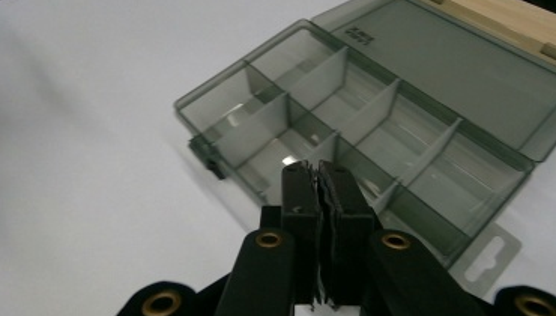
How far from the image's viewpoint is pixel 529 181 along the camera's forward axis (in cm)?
21.8

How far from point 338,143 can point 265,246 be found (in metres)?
0.152

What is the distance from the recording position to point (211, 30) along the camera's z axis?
12.91 inches

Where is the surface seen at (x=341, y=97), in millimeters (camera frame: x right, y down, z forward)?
(52, -50, 268)

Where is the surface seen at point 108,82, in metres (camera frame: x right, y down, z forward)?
(-0.158, -0.071, 0.306)

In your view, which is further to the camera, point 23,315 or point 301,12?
point 301,12

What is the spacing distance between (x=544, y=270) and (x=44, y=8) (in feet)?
1.720

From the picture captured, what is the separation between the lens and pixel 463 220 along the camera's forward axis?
0.684ft

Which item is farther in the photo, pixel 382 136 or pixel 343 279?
pixel 382 136

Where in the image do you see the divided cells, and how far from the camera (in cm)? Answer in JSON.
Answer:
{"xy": [368, 125], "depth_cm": 23.7}

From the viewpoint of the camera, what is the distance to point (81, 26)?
1.158 ft

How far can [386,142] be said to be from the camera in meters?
0.243

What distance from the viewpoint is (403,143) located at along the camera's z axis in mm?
241

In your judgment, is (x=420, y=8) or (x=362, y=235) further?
(x=420, y=8)

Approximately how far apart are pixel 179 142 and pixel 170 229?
7.2 centimetres

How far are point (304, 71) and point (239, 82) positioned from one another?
0.213ft

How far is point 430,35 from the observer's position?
28.9cm

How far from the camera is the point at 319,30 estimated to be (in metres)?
0.259
